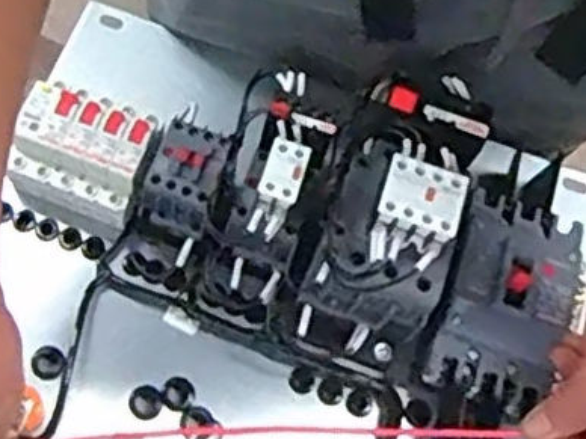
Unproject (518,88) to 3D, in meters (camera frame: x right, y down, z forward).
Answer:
(0.156, -0.093, 0.659)

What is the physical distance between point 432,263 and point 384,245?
0.03 metres

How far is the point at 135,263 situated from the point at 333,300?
0.14m

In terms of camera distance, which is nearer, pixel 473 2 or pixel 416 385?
pixel 473 2

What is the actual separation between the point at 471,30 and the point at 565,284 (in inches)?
6.75

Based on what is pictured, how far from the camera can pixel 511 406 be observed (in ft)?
1.98

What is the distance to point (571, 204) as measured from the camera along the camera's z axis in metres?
0.72

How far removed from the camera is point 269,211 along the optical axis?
0.56 metres

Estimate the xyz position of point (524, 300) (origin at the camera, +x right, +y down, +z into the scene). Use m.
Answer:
(0.144, 0.050, 0.609)

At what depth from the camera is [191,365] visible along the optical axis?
0.63m

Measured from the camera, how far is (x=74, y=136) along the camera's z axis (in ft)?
1.98

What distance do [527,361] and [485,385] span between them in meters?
0.03

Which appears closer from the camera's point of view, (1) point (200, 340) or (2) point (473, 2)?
(2) point (473, 2)

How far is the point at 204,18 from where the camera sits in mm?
672

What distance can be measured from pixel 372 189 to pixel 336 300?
75 millimetres

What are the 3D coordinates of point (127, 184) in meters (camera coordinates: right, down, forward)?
(-0.111, -0.023, 0.612)

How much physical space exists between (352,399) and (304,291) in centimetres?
9.0

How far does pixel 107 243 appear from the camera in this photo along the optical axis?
644mm

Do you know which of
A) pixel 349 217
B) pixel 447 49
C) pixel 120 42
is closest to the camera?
pixel 349 217

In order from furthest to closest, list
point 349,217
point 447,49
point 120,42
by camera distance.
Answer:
point 120,42 > point 447,49 > point 349,217

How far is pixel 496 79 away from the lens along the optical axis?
0.65 metres

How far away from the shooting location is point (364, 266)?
1.781 ft
